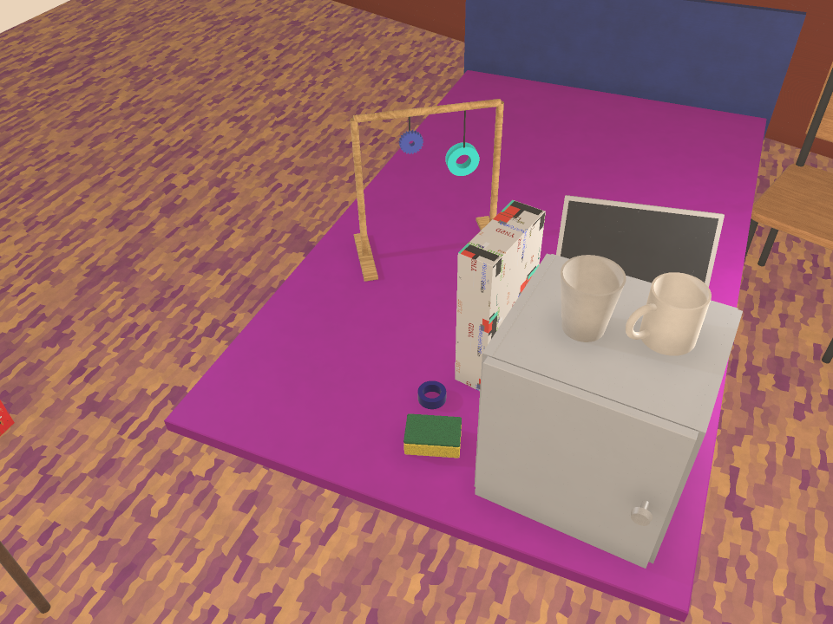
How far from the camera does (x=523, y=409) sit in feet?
3.135

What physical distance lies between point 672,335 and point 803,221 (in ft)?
5.732

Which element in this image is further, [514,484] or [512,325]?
[514,484]

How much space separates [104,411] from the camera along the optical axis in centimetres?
242.0

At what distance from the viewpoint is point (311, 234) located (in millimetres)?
3129

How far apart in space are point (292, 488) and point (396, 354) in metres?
0.985

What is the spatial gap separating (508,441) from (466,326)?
26.1 centimetres

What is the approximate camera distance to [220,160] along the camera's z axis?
3.597 m

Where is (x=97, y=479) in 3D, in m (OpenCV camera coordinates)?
(-0.977, 0.514, 2.219)

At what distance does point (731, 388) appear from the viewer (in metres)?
2.438

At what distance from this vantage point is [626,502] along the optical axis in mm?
971

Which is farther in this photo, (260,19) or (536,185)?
(260,19)

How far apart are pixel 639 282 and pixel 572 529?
0.376 m

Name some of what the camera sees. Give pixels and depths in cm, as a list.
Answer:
- gear [408,138]: 140.4 cm
- cup [585,308]: 90.9 cm

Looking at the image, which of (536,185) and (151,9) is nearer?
(536,185)

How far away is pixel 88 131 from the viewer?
3847 millimetres

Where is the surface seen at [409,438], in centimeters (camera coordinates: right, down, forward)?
(-1.1, 20.7, 118.2)

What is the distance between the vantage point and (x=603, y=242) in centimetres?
144.8
